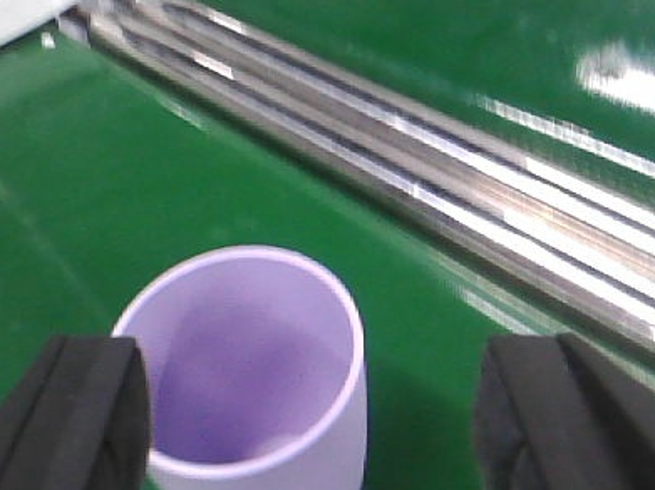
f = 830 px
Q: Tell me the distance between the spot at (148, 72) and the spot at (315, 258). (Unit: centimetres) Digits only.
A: 20.2
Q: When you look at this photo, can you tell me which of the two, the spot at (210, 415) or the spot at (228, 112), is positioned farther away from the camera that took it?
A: spot at (228, 112)
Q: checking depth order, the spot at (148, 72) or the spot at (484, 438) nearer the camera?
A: spot at (484, 438)
